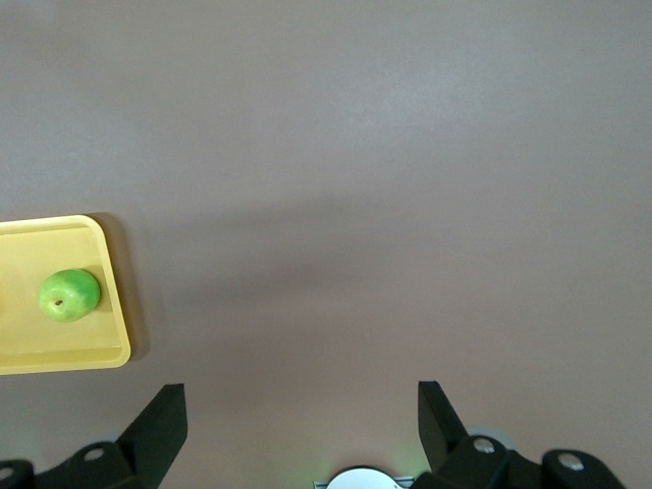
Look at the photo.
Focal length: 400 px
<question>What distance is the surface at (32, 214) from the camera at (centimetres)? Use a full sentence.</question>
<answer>The camera sees the surface at (32, 214) at a depth of 63.6 cm.</answer>
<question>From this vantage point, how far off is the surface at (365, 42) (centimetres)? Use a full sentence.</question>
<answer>Measured from the camera, the surface at (365, 42) is 54.8 cm away.</answer>
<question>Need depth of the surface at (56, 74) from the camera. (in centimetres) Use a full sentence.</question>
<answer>In this image, the depth of the surface at (56, 74) is roughly 58.2 cm.</answer>
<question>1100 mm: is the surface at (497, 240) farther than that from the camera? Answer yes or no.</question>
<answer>No.</answer>
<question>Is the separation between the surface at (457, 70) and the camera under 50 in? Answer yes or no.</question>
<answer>Yes.</answer>
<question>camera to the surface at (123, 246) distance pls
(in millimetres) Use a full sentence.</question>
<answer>The surface at (123, 246) appears at a camera distance of 640 mm.</answer>
